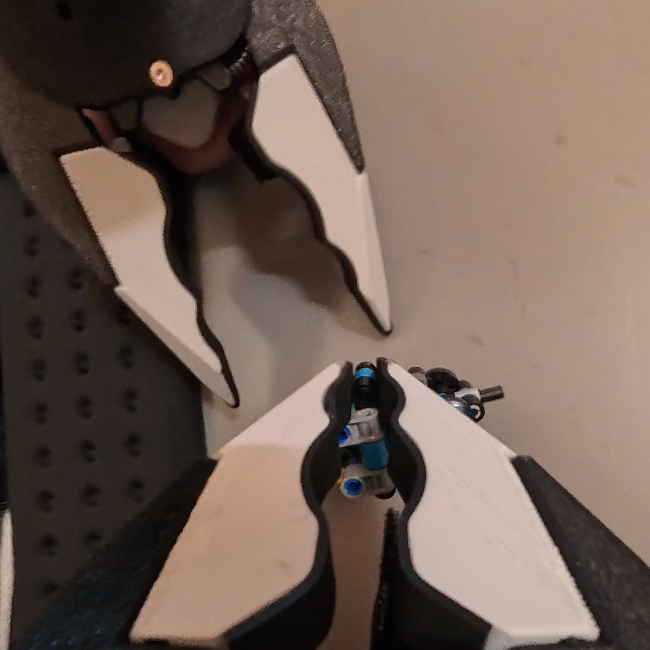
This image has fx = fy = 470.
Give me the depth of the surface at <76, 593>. The depth of the surface at <76, 593> is 66 millimetres.
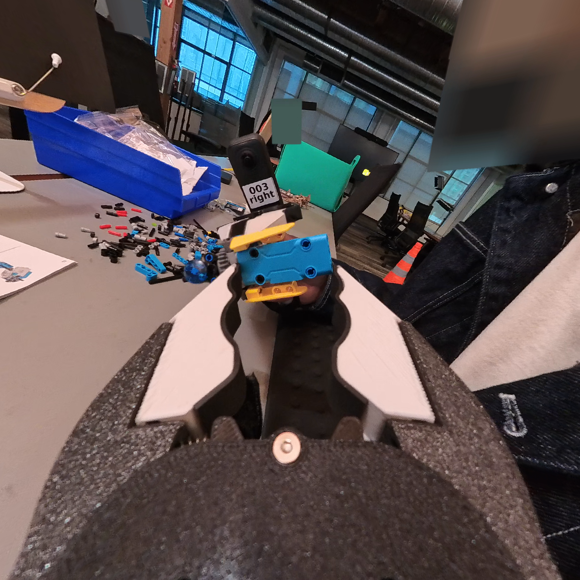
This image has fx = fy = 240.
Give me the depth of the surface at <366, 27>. The depth of the surface at <366, 27> is 3788 millimetres.
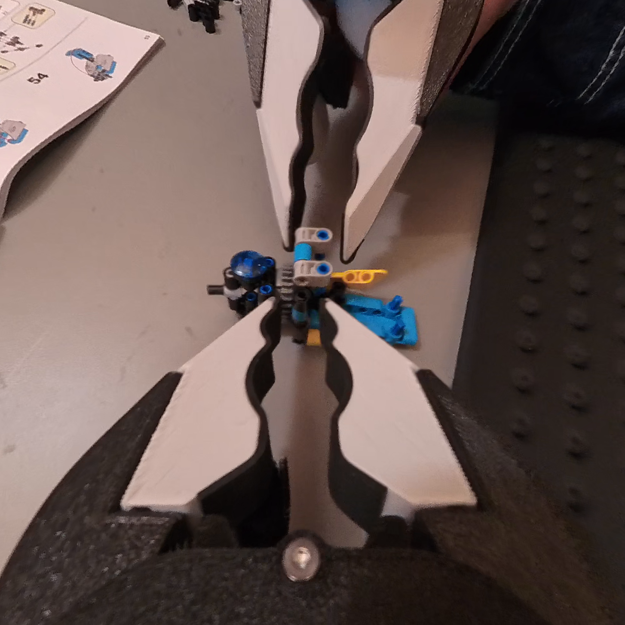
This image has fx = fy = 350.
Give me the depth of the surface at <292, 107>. The depth of the surface at <292, 107> is 159 millimetres.
